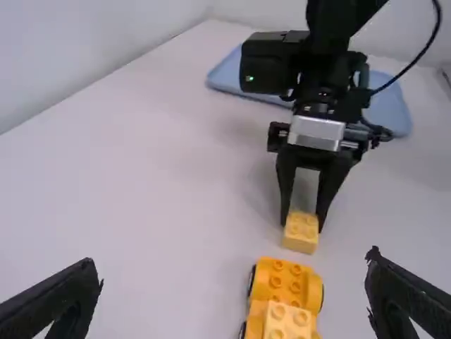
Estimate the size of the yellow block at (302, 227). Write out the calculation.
Physical span ~ 4.1 cm
Endpoints: (298, 251), (305, 213)
Apparent span = sqrt((305 - 298)**2 + (251 - 213)**2) = 39 px
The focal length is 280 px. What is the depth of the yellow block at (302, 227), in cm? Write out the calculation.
Distance = focal length * physical span / apparent span = 280 * 4.1 / 39 = 29.4 cm
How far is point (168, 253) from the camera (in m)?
0.265
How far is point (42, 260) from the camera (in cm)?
24.5
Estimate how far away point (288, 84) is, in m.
0.294
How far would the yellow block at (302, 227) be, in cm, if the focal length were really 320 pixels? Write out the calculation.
Distance = focal length * physical span / apparent span = 320 * 4.1 / 39 = 33.6 cm
